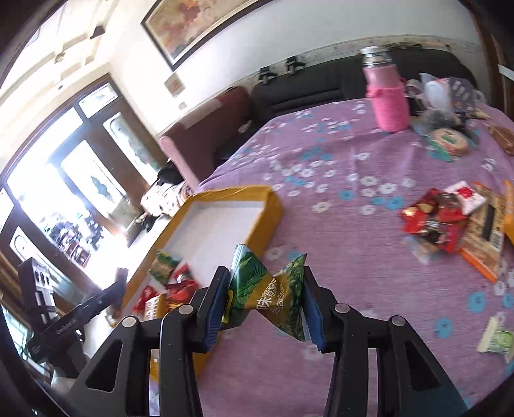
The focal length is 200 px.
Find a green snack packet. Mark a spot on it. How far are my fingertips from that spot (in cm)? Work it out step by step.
Where the fingertips would meet: pixel (263, 275), depth: about 12.9 cm
Green snack packet: pixel (275, 296), depth: about 9.4 cm
Ahead = object depth - fingertip depth = 9.4 - 12.9 = -3.5 cm
Right of the fingertips: about 0.6 cm
Down from the fingertips: about 0.1 cm
Straight-line distance = sqrt(ahead^2 + right^2 + down^2) = sqrt((-3.5)^2 + 0.6^2 + 0.1^2) = 3.6 cm
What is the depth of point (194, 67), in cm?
164.7
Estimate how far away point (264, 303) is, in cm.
9.0
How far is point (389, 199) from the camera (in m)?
0.231
